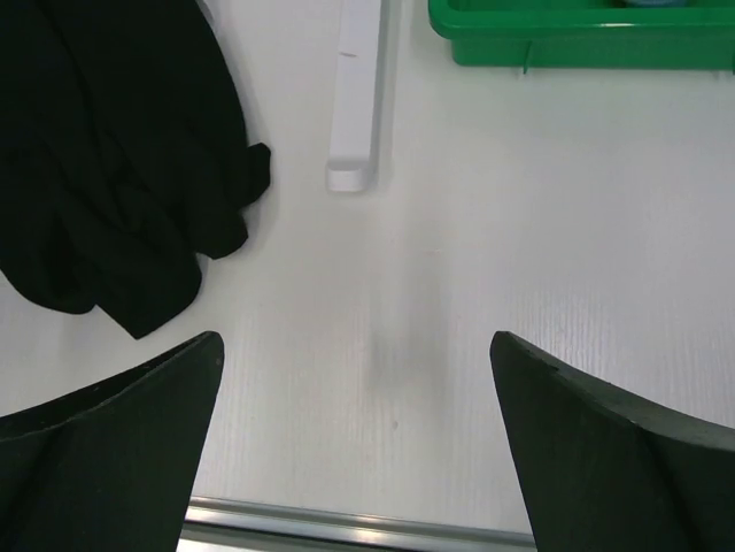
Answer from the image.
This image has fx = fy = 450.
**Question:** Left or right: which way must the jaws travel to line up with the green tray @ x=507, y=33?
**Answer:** right

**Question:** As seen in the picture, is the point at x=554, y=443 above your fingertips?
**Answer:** no

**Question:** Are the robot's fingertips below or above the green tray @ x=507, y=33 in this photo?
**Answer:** below

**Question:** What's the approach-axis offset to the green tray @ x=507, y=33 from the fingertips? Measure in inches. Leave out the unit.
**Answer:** 7.6

